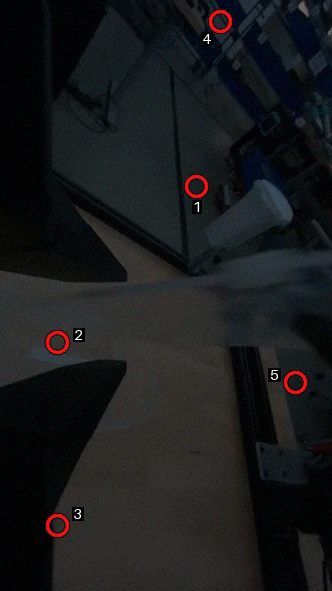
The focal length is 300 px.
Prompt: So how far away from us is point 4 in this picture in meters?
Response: 3.69 meters

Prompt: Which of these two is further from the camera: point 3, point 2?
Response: point 2

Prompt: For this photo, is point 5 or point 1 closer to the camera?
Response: point 5

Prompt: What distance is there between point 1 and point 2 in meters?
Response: 2.84 meters

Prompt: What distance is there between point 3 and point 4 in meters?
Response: 5.07 meters

